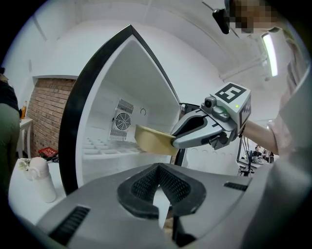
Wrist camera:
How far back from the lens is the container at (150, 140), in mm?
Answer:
139
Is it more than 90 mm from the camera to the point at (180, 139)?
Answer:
Yes
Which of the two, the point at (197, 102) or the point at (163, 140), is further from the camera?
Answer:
point at (197, 102)
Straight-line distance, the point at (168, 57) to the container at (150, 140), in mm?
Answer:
1169
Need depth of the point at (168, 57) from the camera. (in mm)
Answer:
790
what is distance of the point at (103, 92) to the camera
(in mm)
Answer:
232
